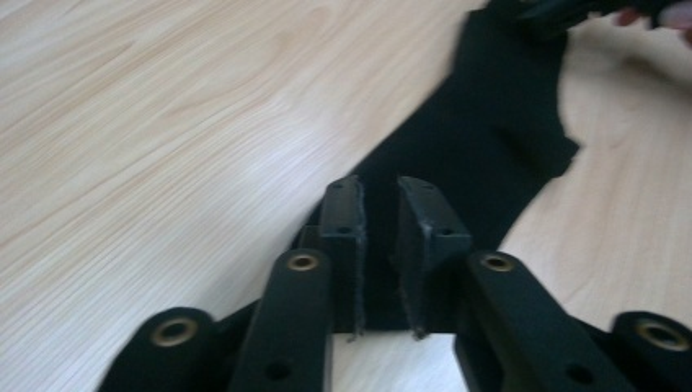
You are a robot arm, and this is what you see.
What distance separates the spot at pixel column 240, row 167 from the camera?
A. 10 centimetres
B. 19 centimetres
C. 34 centimetres
D. 60 centimetres
B
Which object, the cloth at column 482, row 123 or the spot at pixel column 43, row 208, has more distance to the camera?
A. the spot at pixel column 43, row 208
B. the cloth at column 482, row 123
B
I want to know how far the spot at pixel column 661, row 285 is from the cloth at column 482, row 123.
A. 4 centimetres
B. 7 centimetres
C. 2 centimetres
D. 13 centimetres
D
